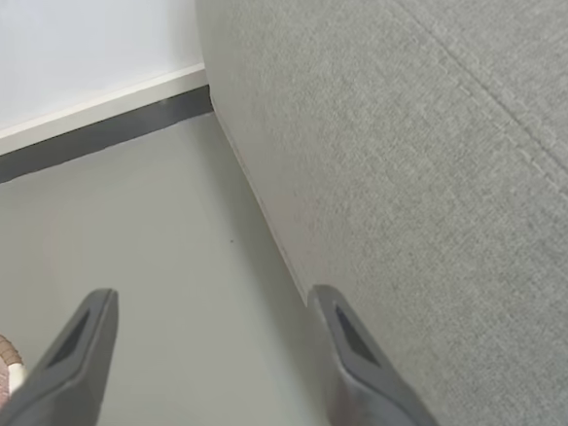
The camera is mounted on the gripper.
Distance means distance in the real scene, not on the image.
What is the Euclidean distance between pixel (374, 198) and pixel (38, 190)?
Answer: approximately 0.55 meters
From where the camera is, is pixel (169, 349) the more distant one compared to pixel (374, 198)? Return a boolean.
Answer: true
Given pixel (397, 0) and pixel (210, 41), return the one closer to the camera.
Answer: pixel (397, 0)
Based on this photo, what's the distance between pixel (169, 349) and pixel (397, 0)?
Answer: approximately 0.38 meters
How far into the scene is pixel (38, 190), counting from the camera?
Answer: approximately 0.62 meters
Need to know if pixel (182, 209) is further from the camera than pixel (229, 109). Return a boolean.
Answer: true
Report the point-to-point distance between pixel (210, 41) and pixel (182, 209).
Answer: approximately 0.21 meters
